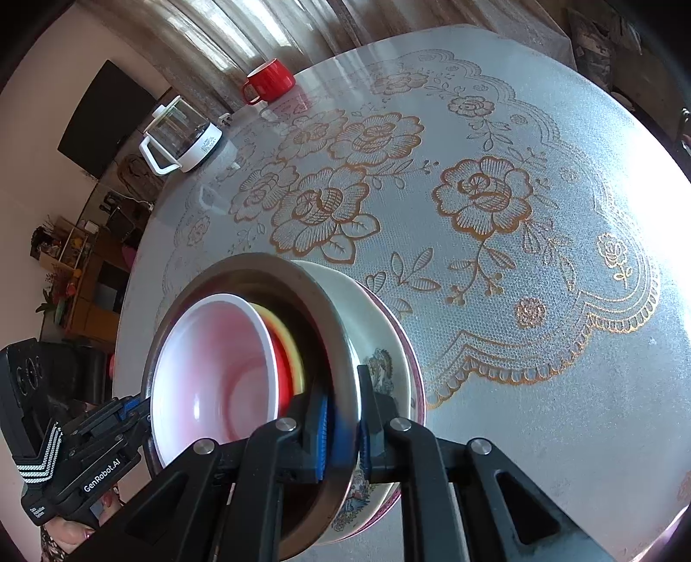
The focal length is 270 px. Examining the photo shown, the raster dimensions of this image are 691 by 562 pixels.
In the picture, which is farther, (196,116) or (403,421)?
(196,116)

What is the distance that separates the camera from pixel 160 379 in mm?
146

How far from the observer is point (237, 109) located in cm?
133.5

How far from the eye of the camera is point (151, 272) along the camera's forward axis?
39.6 centimetres

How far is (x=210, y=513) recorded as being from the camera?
0.049 m

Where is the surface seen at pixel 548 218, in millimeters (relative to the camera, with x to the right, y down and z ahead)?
(158, -63, 146)

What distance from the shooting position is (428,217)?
19.3 centimetres

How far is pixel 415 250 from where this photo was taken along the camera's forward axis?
0.617 ft

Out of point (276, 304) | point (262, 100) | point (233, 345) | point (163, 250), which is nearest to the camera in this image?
point (276, 304)

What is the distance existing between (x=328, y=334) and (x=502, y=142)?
0.243 meters

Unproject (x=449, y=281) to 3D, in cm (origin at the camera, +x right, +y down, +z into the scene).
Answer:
(7.5, -1.4, 16.9)

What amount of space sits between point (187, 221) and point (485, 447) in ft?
1.582

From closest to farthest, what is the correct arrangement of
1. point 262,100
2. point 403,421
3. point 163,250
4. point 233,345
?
point 403,421
point 233,345
point 163,250
point 262,100

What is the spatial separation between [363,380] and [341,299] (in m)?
0.061

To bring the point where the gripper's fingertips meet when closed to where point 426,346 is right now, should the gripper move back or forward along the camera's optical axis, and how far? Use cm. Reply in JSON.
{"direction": "forward", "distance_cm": 3.2}

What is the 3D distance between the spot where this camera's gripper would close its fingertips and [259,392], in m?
0.063

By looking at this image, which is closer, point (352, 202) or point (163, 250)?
point (352, 202)

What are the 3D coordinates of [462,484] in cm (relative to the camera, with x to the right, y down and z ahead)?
(3.7, 5.5, 6.0)

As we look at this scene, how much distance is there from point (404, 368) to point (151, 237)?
591mm

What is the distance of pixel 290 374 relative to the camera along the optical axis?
0.109 m

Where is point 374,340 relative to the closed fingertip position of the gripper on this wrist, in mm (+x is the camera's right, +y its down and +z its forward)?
(18, -16, 10)

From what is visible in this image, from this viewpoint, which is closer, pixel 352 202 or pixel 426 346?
pixel 426 346

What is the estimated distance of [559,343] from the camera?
121 millimetres

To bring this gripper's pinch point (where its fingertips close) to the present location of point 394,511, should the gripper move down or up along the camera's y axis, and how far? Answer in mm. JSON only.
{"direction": "down", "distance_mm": 96}

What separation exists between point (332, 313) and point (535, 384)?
12.9cm

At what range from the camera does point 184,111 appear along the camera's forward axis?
0.390 m

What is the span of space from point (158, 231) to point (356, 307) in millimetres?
523
